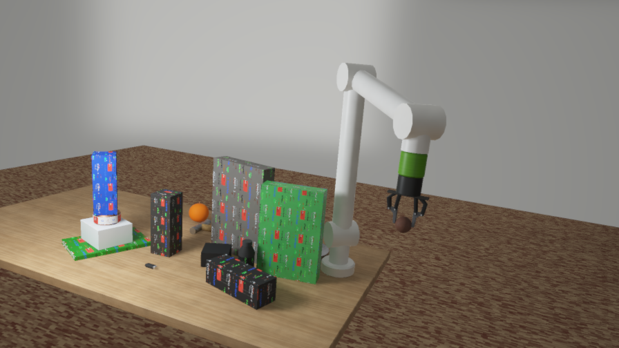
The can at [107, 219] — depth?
1.45 metres
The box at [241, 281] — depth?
1.20 metres
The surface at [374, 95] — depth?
1.15 metres
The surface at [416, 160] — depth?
1.02 metres
